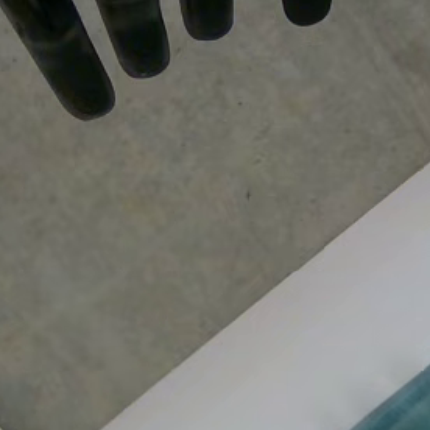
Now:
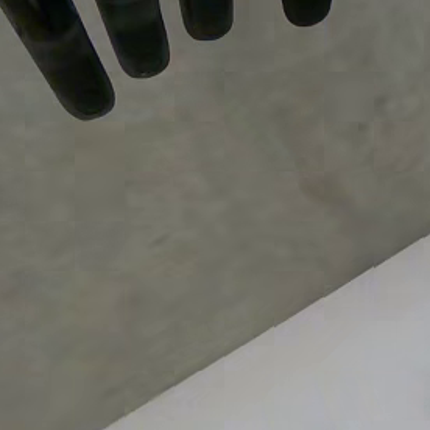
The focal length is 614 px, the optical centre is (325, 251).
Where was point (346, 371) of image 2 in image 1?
out of view
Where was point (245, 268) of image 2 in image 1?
[347, 147]
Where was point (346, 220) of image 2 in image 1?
out of view
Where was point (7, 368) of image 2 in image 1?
[149, 270]
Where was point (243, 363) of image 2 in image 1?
[362, 234]
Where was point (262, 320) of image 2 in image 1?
[370, 195]
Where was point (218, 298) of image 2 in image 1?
[326, 180]
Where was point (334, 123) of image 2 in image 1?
out of view
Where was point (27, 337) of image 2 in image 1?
[161, 240]
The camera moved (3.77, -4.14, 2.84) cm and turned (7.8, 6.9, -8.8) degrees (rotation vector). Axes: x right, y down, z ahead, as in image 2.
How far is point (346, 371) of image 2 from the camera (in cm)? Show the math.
Match in image 1: out of view, so can't triangulate
Depth ≈ 48.6 cm
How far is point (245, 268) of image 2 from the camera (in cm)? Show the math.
Match in image 1: (347, 147)
Lens distortion: small
Without the rotation = (347, 147) rotated by (-7.8, -6.9, 8.8) degrees = (282, 230)
Parallax in y = 230 - 268 = -38 px
Pixels from centre = 230 - 251 = -21 px
Depth = (focal length * move down - pixels from centre * move ahead) / parallax = (614 * (-4.14) - (-21) * 2.84) / (-38) = (-2541.96 - (-59.64)) / (-38) = -2482.32 / (-38) = 65.3 cm
